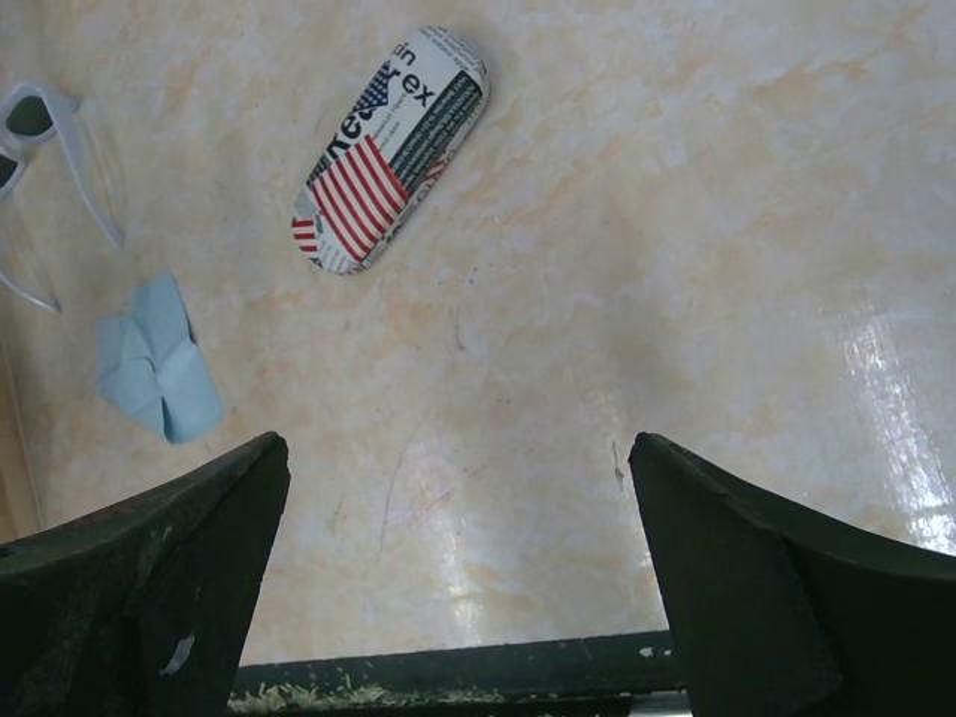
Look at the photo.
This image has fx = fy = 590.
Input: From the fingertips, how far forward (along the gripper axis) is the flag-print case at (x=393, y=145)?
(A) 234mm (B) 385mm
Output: A
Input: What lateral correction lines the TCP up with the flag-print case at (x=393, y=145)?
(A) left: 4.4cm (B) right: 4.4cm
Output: A
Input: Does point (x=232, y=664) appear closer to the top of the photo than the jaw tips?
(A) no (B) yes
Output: A
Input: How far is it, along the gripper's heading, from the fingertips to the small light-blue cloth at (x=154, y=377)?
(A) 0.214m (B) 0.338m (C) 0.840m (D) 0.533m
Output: A
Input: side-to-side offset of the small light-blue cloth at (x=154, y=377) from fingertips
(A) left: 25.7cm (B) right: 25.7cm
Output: A
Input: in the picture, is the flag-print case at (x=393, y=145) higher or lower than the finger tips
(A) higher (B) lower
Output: A
